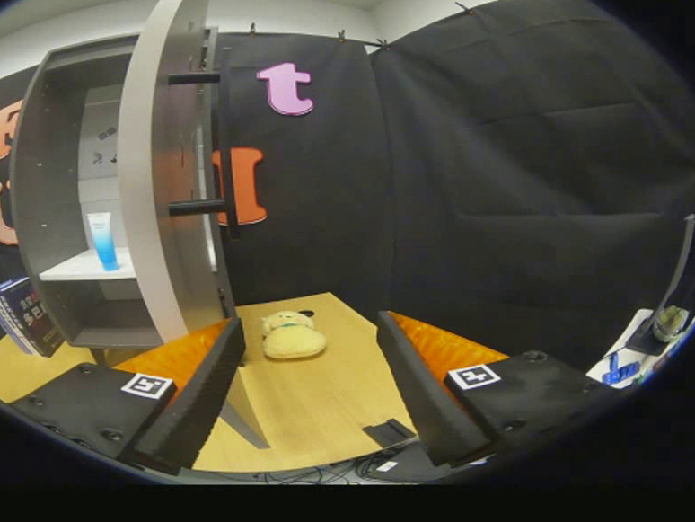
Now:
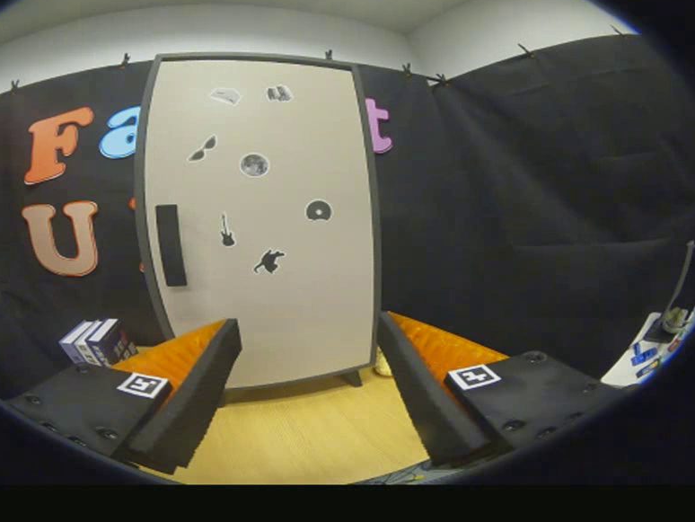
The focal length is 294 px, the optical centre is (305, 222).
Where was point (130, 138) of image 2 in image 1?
hidden
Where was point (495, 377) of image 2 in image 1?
on the gripper
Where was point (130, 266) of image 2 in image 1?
hidden
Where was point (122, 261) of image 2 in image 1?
hidden
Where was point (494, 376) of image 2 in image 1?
on the gripper
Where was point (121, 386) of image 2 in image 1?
on the gripper
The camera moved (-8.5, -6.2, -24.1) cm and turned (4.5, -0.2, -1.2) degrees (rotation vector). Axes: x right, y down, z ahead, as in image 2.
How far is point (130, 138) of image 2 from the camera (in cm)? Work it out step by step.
Match in image 1: hidden, so can't triangulate
Depth by eye ≈ 92.1 cm
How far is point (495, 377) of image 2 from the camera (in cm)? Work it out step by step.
Match in image 1: it moves with the camera, so can't triangulate
Depth by eye ≈ 6.8 cm
